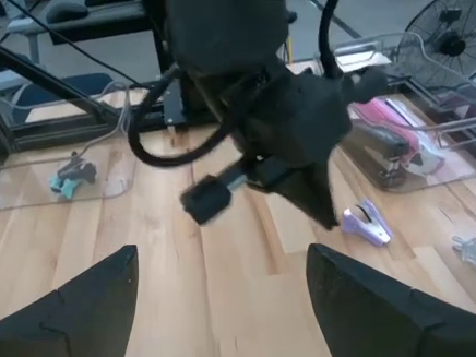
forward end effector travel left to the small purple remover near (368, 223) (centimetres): 29.1
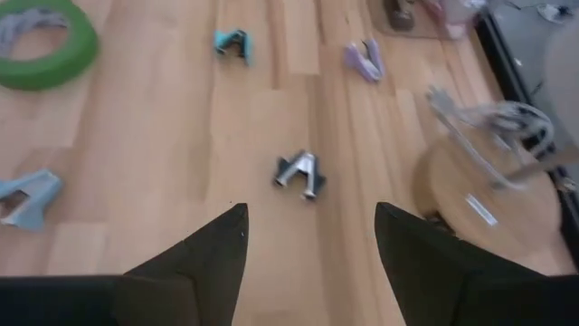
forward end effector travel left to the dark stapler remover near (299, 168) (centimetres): 18.8
